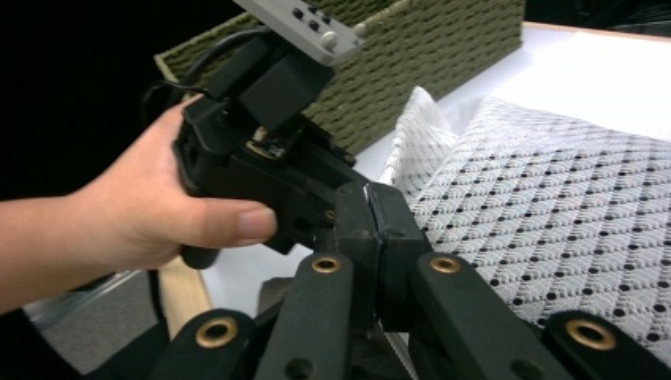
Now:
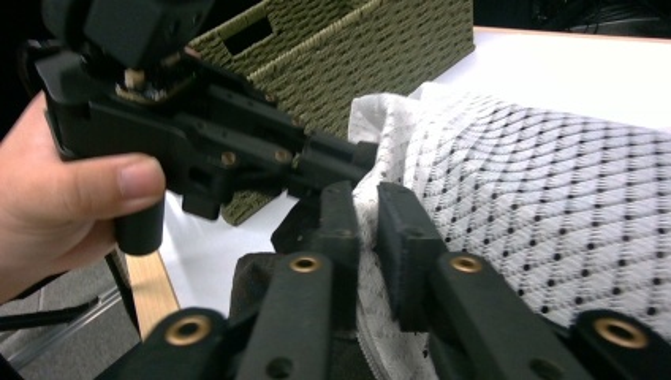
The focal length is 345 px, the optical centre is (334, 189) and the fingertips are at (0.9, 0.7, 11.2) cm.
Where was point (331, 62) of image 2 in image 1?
[375, 52]
